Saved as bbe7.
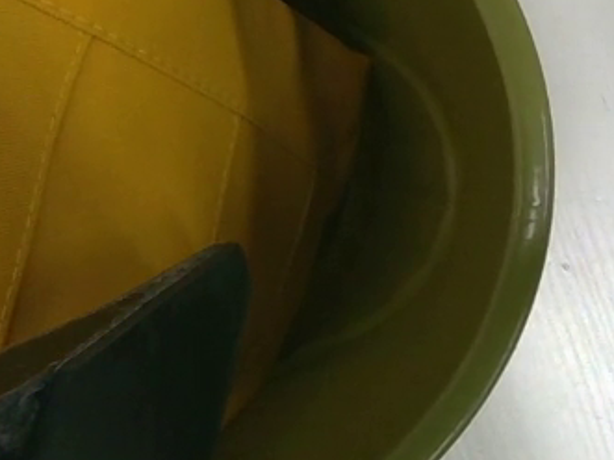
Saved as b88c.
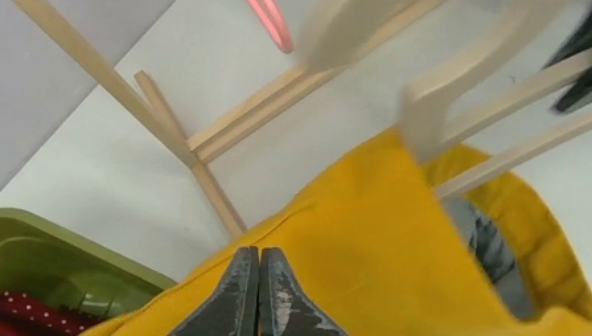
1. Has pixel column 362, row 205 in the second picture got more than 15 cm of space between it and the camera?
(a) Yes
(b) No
(a) Yes
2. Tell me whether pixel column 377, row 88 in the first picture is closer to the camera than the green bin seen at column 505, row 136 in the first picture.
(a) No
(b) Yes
(a) No
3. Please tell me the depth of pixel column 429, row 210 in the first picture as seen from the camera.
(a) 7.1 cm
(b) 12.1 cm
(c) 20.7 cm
(c) 20.7 cm
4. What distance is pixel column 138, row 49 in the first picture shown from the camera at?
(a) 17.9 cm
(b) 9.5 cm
(a) 17.9 cm
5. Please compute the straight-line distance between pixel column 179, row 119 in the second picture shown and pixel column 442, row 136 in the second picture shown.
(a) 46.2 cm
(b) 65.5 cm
(a) 46.2 cm
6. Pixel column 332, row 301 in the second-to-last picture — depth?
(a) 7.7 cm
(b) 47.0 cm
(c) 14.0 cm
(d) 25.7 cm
(d) 25.7 cm
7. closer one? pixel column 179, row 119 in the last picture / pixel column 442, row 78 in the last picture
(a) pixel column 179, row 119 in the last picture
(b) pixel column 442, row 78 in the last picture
(b) pixel column 442, row 78 in the last picture
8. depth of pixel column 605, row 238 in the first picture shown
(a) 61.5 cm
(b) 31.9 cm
(b) 31.9 cm
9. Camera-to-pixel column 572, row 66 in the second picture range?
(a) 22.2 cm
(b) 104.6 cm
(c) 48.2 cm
(a) 22.2 cm
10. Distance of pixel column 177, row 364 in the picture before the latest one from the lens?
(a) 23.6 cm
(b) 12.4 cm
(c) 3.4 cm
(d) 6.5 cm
(b) 12.4 cm
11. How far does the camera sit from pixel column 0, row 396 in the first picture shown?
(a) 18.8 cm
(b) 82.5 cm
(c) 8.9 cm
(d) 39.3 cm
(c) 8.9 cm
